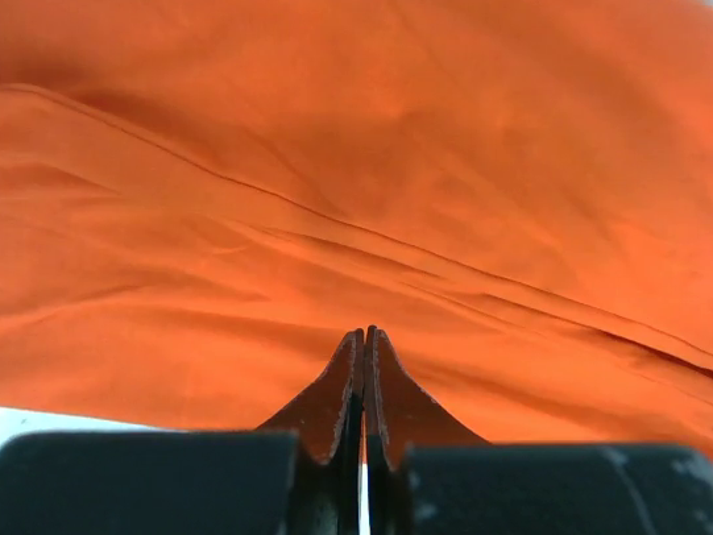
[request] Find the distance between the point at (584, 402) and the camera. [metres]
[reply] Approximately 0.222 metres
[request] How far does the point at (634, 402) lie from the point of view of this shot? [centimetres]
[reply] Approximately 22.3 centimetres
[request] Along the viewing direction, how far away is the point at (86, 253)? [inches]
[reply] Approximately 6.7 inches
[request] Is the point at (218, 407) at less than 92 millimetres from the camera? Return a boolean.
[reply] False
